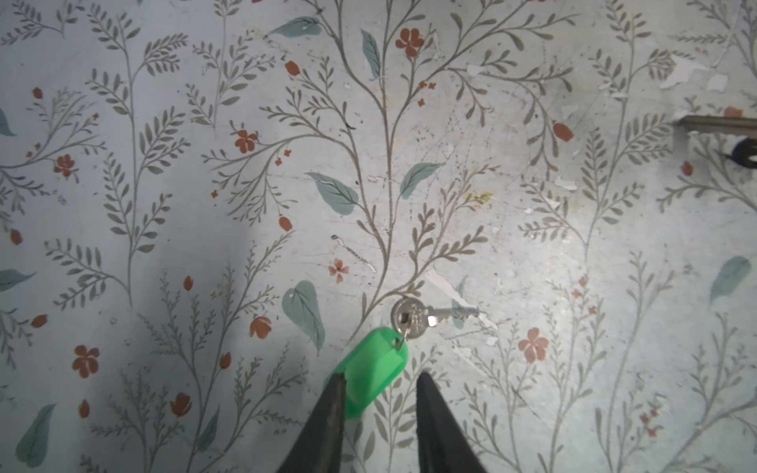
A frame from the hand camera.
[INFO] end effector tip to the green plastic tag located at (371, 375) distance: 3.8 cm.
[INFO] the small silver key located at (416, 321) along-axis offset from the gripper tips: 4.0 cm.
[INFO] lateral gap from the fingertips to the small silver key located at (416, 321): 2.0 cm to the right.
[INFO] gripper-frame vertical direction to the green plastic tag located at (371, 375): Down.
